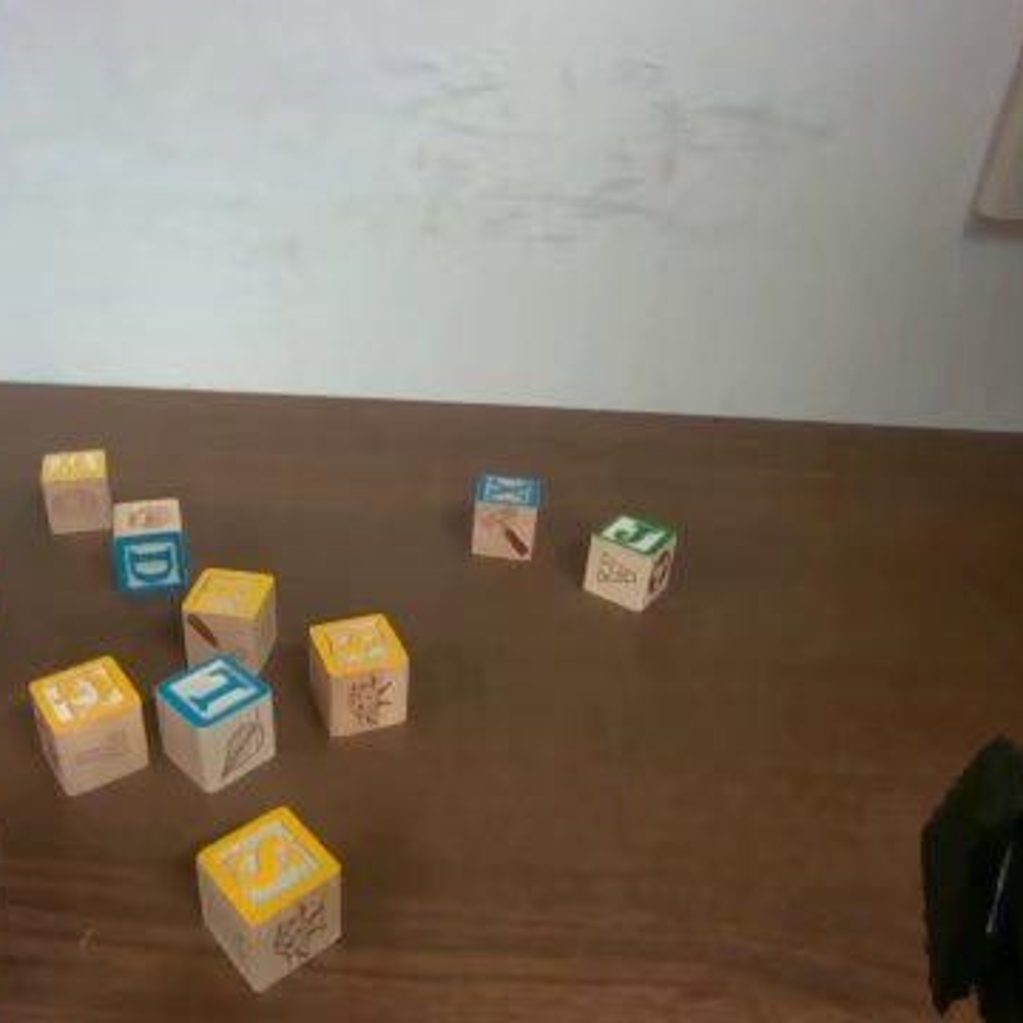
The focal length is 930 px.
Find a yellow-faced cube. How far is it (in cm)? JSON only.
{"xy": [268, 870], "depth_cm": 25.7}
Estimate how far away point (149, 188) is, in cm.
57.2
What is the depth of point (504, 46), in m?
0.53
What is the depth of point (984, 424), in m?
0.63
